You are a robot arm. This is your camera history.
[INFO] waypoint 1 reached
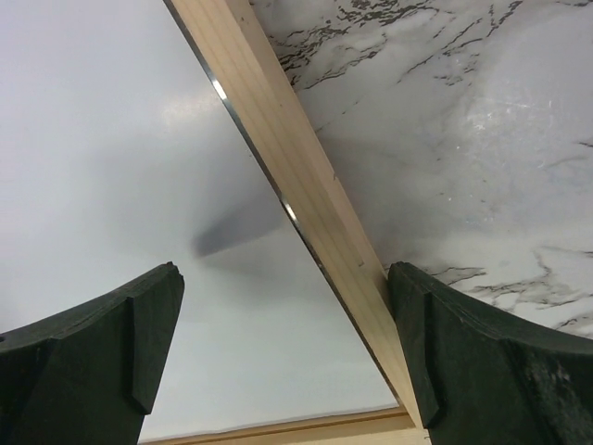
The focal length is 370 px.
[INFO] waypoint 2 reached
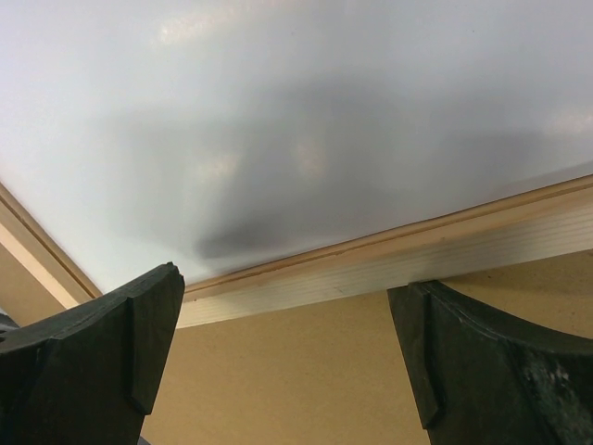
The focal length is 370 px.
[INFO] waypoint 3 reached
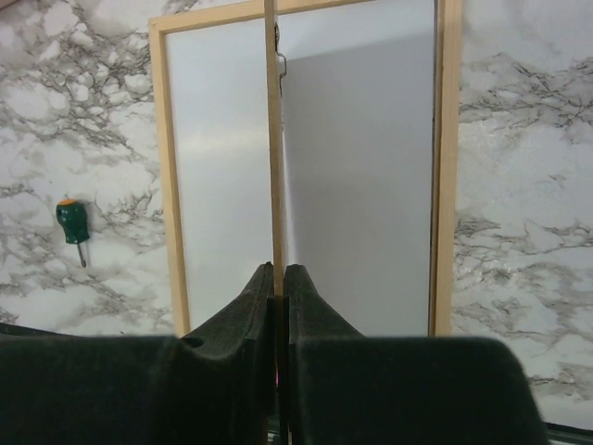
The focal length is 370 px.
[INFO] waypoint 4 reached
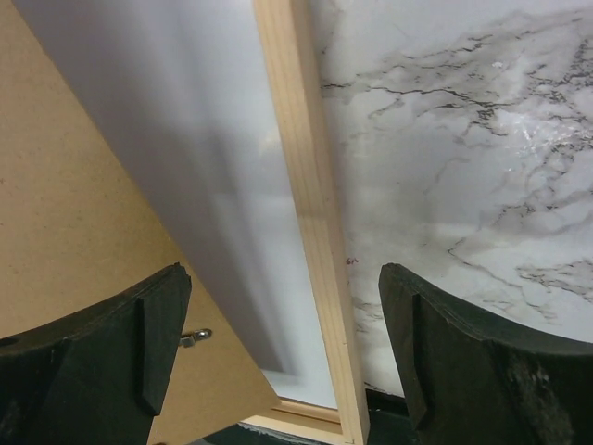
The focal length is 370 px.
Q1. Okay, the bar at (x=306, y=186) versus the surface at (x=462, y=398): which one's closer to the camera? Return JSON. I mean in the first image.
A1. {"answer": "surface at (x=462, y=398)"}

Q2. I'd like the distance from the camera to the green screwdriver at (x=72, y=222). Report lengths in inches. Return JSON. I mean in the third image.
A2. {"answer_in": 19.4}

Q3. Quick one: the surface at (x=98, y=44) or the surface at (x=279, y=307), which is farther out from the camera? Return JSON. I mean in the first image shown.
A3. {"answer": "surface at (x=279, y=307)"}

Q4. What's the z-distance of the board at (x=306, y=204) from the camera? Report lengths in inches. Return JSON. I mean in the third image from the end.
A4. {"answer_in": 5.3}

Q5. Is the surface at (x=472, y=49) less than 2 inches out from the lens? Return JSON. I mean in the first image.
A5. {"answer": false}

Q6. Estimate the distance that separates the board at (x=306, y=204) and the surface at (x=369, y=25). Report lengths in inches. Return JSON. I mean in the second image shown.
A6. {"answer_in": 2.4}

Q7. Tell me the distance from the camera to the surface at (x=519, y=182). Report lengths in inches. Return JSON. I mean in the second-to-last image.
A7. {"answer_in": 13.9}

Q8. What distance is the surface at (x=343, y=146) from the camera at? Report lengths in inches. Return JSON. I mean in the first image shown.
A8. {"answer_in": 5.8}

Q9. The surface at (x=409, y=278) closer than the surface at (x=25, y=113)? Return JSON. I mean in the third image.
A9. {"answer": true}

